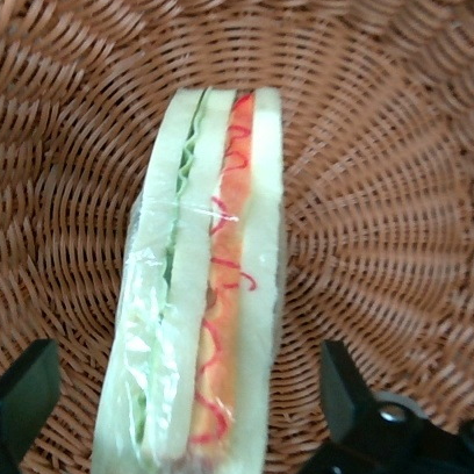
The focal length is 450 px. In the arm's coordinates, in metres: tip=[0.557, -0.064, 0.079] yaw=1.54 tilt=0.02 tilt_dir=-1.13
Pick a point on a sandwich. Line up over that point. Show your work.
Sandwich: pixel (206, 302)
Where the gripper would land: (192, 347)
Error right in the picture: about 0.006 m
Error up in the picture: about 0.024 m
Picture right, in the arm's axes = (cos(yaw), sin(yaw)) = (cos(1.54), sin(1.54)) = (0.031, 1.000)
Picture up, in the arm's axes = (-sin(yaw), cos(yaw)) = (-1.000, 0.031)
Move = error right * picture right + error up * picture up = 0.006 * (0.031, 1.000) + 0.024 * (-1.000, 0.031) = (-0.024, 0.007) m
New position = tip + move = (0.557, -0.064) + (-0.024, 0.007) = (0.533, -0.057) m
Distance to move = sqrt((-0.024)^2 + 0.007^2) = 0.025 m
Lined up already (within 0.02 m)? 0.025 >= 0.02, so no
